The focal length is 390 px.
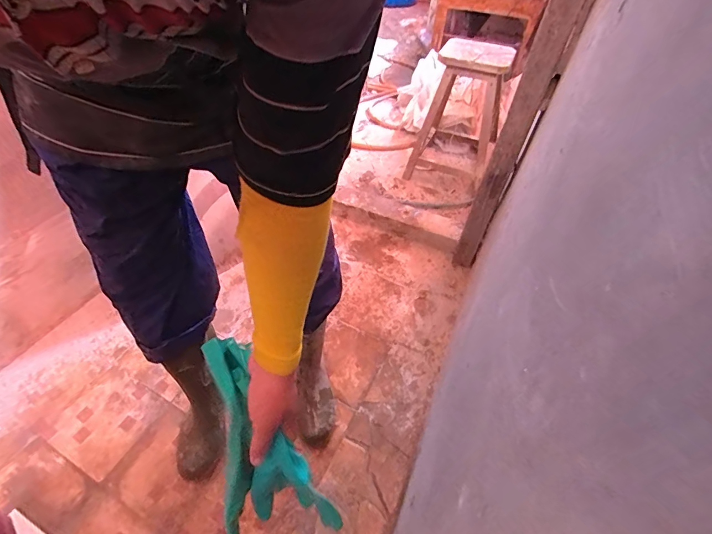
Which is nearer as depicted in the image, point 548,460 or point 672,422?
point 672,422

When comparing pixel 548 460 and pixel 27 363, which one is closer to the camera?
pixel 548 460

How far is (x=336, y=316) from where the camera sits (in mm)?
1104

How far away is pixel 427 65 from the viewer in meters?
1.89

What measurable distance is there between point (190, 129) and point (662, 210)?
0.49m

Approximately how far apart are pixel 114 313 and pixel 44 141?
716mm

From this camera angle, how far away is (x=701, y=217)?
157 millimetres

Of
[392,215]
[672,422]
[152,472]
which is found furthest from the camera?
[392,215]

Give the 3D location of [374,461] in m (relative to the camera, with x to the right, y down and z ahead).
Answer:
(0.041, 0.428, 0.860)

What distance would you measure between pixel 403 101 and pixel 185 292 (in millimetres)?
1698

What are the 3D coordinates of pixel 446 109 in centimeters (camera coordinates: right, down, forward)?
(38.7, -67.2, 166.8)

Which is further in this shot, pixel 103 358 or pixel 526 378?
pixel 103 358

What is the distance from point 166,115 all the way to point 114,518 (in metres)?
0.80

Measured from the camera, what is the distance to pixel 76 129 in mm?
464

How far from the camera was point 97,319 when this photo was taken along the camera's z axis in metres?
1.07

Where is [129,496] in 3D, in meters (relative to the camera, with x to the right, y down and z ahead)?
(-0.473, 0.480, 0.815)

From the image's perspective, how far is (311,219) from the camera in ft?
1.17

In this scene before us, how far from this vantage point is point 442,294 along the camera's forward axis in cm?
116.9

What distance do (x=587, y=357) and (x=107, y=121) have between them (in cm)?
53.8

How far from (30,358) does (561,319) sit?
4.012 ft

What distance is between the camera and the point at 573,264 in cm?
29.0

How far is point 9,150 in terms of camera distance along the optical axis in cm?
79.7

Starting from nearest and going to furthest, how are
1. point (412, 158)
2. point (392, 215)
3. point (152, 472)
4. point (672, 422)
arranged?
point (672, 422) → point (152, 472) → point (392, 215) → point (412, 158)
